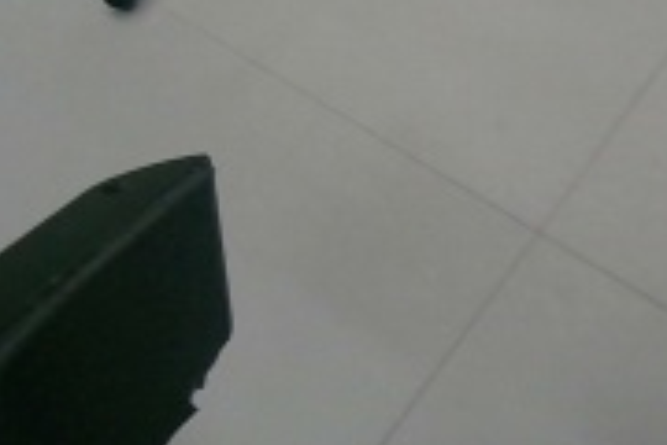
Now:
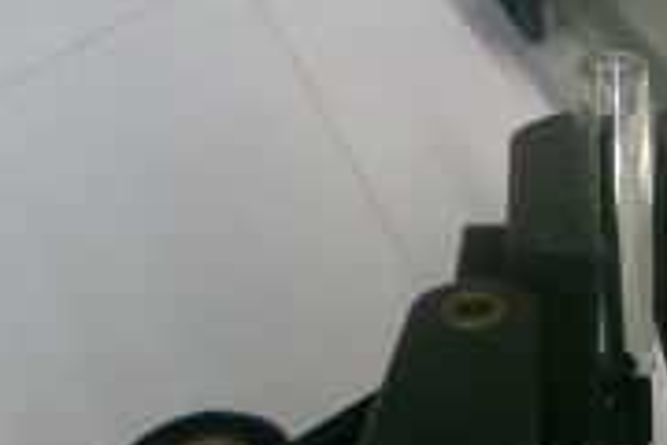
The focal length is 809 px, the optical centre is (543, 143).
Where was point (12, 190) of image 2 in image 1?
out of view
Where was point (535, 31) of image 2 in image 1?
out of view
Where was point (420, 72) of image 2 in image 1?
out of view
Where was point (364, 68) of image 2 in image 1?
out of view
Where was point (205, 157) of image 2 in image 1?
out of view
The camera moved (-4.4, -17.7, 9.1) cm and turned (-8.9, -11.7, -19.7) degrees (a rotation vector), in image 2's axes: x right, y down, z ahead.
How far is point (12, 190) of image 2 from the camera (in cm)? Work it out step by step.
In image 1: out of view, so can't triangulate
Depth ≈ 19.5 cm
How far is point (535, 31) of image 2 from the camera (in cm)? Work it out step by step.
In image 1: out of view, so can't triangulate
Depth ≈ 18.5 cm
